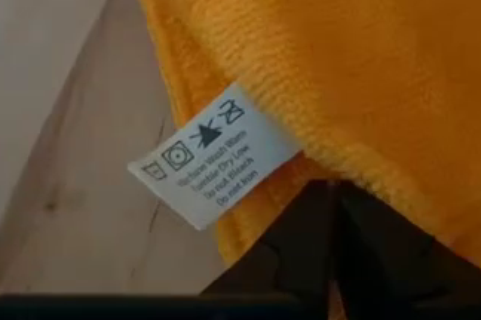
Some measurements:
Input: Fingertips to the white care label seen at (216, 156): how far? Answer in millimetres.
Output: 30 mm.
